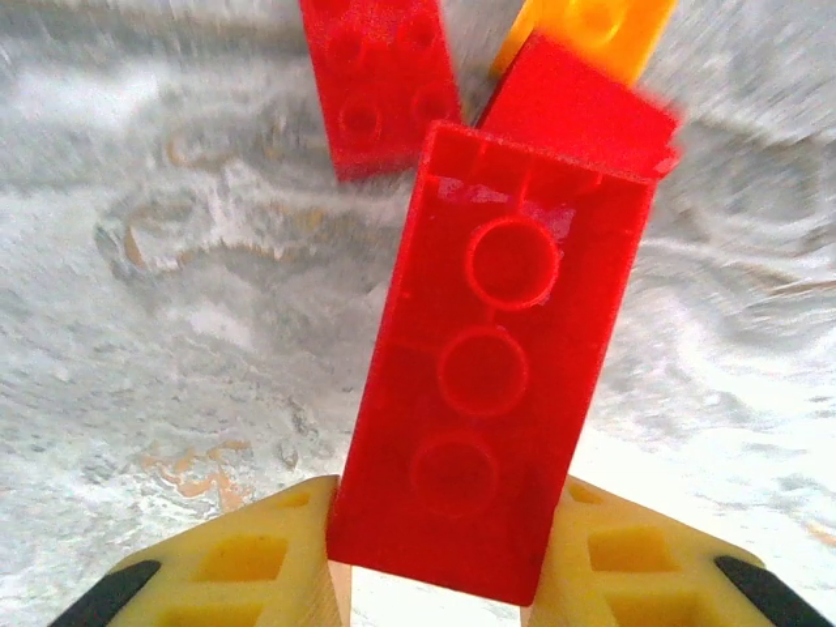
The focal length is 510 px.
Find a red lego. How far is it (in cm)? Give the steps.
Position in the image: (553, 103)
Endpoints: (504, 77), (671, 168)
Size in the image = √((671 − 504)² + (168 − 77)²) = 190 px
True size ≈ 4.2 cm
Distance = focal length × true size / size in the image = 510 × 4.2 / 190 = 11.3 cm
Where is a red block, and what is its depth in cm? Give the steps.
Position in the image: (379, 52)
Endpoints: (319, 91), (449, 64)
Size in the image = √((449 − 319)² + (91 − 64)²) = 133 px
True size ≈ 3.0 cm
Distance = focal length × true size / size in the image = 510 × 3.0 / 133 = 11.5 cm
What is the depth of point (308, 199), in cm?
13.3
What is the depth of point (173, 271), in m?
0.13
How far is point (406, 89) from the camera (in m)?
0.12
